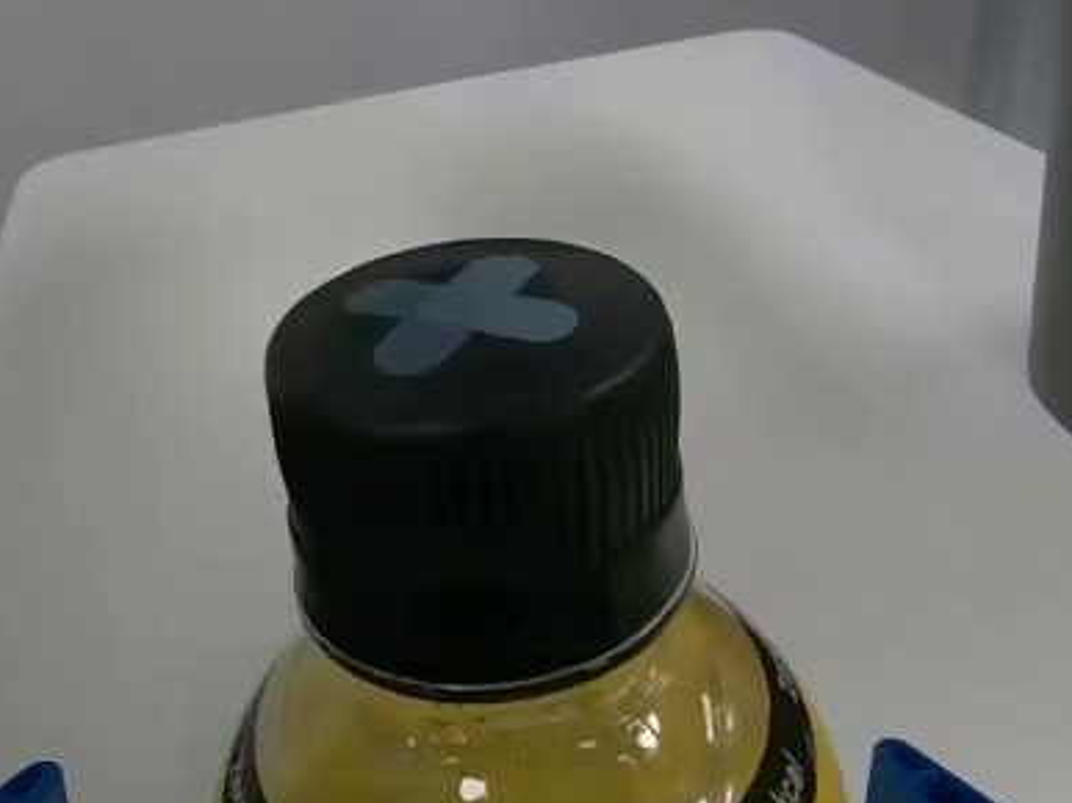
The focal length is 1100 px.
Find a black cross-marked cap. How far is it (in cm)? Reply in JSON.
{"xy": [483, 463], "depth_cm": 6.8}
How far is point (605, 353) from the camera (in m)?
0.07
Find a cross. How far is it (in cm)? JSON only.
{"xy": [427, 328], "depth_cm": 7.6}
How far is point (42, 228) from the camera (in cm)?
67.8
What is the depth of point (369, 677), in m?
0.08
